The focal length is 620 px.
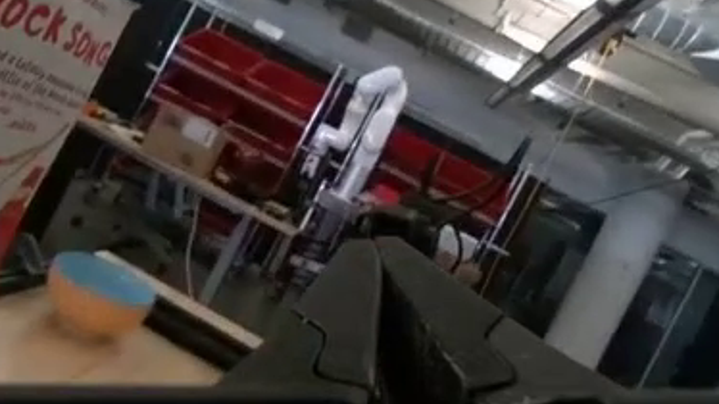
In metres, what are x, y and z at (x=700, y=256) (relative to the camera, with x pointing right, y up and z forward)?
(2.857, -0.455, 5.402)

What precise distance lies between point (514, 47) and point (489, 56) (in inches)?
8.45

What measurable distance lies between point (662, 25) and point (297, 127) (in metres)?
2.72

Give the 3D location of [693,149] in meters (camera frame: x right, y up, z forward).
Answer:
(2.705, 0.434, 5.173)

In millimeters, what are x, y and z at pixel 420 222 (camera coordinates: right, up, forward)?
(60, -20, 639)

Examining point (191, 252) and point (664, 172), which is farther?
point (664, 172)

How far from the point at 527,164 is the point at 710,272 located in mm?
1759

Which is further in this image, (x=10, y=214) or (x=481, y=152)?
(x=481, y=152)

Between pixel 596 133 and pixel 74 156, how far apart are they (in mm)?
4137

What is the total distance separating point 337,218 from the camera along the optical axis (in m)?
2.94

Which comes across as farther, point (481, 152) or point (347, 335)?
point (481, 152)

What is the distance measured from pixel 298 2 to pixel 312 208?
9.101 ft

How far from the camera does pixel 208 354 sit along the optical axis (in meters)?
0.78

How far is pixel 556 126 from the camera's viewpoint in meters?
5.35

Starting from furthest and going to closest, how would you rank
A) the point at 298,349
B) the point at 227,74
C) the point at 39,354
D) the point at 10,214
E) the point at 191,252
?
the point at 227,74 > the point at 191,252 > the point at 39,354 > the point at 10,214 > the point at 298,349

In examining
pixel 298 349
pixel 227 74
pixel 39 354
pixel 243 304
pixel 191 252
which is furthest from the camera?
pixel 227 74

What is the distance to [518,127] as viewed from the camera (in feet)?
17.46

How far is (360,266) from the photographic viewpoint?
9.2cm

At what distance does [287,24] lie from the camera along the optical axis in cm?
518.2

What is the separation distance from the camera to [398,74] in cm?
291.6

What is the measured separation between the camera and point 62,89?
36.7cm

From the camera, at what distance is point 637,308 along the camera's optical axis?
5.37 meters

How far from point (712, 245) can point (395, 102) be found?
152.73 inches
